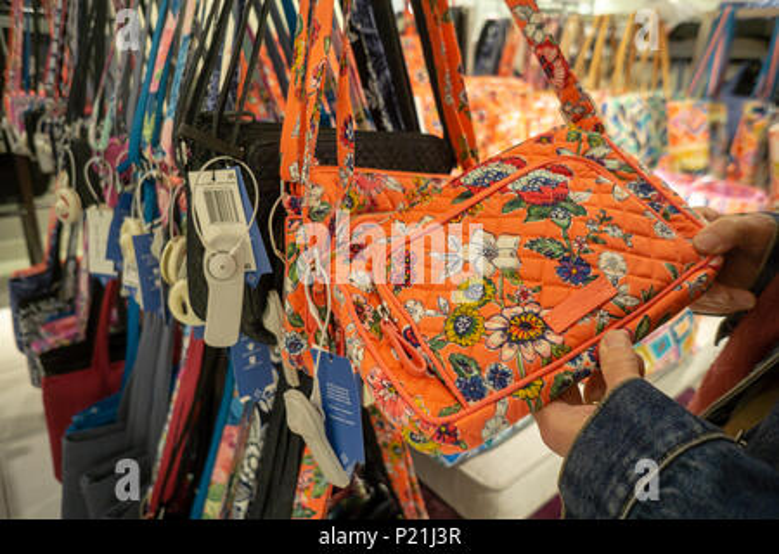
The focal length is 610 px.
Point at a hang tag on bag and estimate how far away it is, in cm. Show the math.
Location: (341, 407)
Opposite edges: (328, 352), (354, 470)
Apparent size = √((354 - 328)² + (470 - 352)²) = 121 px
Physical size ≈ 9.7 cm
Depth = focal length × physical size / apparent size = 610 × 9.7 / 121 = 48.9 cm
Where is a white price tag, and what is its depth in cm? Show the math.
Location: (99, 241)
Opposite edges: (96, 206), (101, 274)
Apparent size = √((101 - 96)² + (274 - 206)²) = 68 px
Physical size ≈ 8.4 cm
Depth = focal length × physical size / apparent size = 610 × 8.4 / 68 = 75.4 cm
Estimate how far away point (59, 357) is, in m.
0.941
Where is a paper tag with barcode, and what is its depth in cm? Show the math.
Location: (220, 206)
Opposite edges: (203, 172), (250, 270)
Apparent size = √((250 - 203)² + (270 - 172)²) = 109 px
Physical size ≈ 9.1 cm
Depth = focal length × physical size / apparent size = 610 × 9.1 / 109 = 50.9 cm
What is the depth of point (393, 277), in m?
0.454
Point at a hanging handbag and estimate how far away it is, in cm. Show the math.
Location: (122, 433)
Opposite edges: (78, 518), (172, 324)
Apparent size = √((172 - 78)² + (518 - 324)²) = 216 px
Physical size ≈ 27.9 cm
Depth = focal length × physical size / apparent size = 610 × 27.9 / 216 = 78.8 cm
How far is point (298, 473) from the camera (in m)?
0.610
